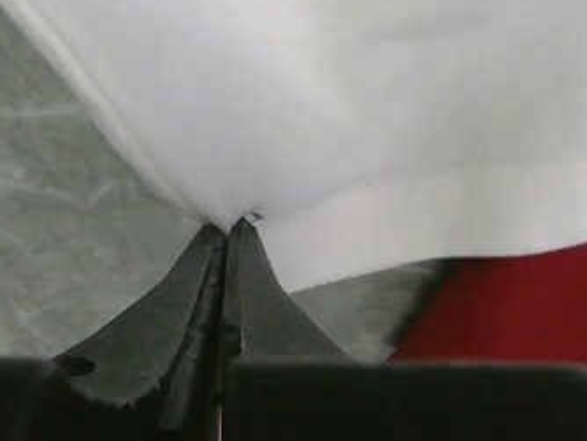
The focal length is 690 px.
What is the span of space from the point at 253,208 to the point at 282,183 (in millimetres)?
11

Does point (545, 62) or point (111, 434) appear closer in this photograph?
point (111, 434)

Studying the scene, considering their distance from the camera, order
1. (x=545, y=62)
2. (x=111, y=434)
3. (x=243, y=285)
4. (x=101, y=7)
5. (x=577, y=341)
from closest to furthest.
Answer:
(x=111, y=434), (x=243, y=285), (x=101, y=7), (x=545, y=62), (x=577, y=341)

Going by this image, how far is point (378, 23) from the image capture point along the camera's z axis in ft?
0.595

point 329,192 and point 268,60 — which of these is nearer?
point 268,60

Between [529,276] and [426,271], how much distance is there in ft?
0.117

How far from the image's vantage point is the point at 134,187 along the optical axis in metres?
0.200

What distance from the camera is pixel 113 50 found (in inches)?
6.71

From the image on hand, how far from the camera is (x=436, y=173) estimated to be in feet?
0.677

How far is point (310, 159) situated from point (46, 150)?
74 mm

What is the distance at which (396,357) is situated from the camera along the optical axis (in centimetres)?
24.3

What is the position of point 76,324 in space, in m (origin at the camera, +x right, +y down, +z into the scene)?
(-0.071, 0.034, 0.225)

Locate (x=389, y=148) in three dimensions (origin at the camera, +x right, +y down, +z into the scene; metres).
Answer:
(0.028, -0.021, 0.202)

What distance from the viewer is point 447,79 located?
0.191 metres

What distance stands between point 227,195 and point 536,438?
16.7 centimetres

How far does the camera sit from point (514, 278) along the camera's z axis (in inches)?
8.56

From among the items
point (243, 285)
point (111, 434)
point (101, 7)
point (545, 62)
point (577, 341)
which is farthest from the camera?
point (577, 341)

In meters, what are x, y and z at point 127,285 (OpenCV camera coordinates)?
(-0.053, 0.020, 0.220)

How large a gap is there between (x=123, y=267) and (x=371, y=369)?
190 millimetres

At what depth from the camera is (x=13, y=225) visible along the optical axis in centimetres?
19.9

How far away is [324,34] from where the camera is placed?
0.592 feet

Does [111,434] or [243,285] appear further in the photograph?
[243,285]

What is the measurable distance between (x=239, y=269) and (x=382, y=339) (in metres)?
0.152
